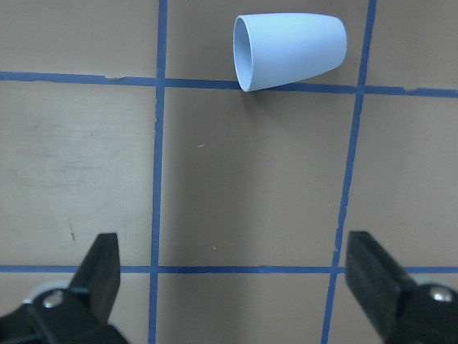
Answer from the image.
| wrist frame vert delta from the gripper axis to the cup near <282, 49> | Up 88 mm |
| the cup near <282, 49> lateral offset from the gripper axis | Right 59 mm |
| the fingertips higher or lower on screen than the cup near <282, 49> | Lower |
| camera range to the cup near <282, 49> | 371 mm |
